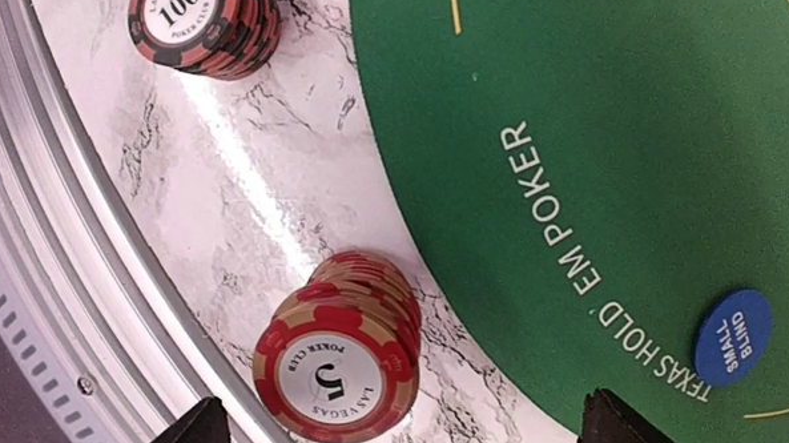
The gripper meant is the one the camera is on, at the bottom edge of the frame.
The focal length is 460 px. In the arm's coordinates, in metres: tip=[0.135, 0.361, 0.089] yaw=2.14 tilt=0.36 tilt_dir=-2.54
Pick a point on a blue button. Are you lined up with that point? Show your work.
Blue button: at (735, 334)
Where the gripper would land: (408, 404)
Gap right in the image ≈ 0.150 m
Gap up in the image ≈ -0.020 m (as if seen from straight overhead; perspective puts the point's pixel above the landing spot)
Image right, in the arm's axes = (cos(yaw), sin(yaw)) = (cos(2.14), sin(2.14)) = (-0.539, 0.842)
Image up, in the arm's axes = (-sin(yaw), cos(yaw)) = (-0.842, -0.539)
Move = gap right × image right + gap up × image up = 0.150 × (-0.539, 0.842) + (-0.020) × (-0.842, -0.539) = (-0.064, 0.137) m
Goal = tip + move = (0.135, 0.361) + (-0.064, 0.137) = (0.071, 0.498) m
Length of the move = √((-0.064)² + 0.137²) = 0.151 m
Lined up (within 0.02 m)? 0.151 ≥ 0.02, so no
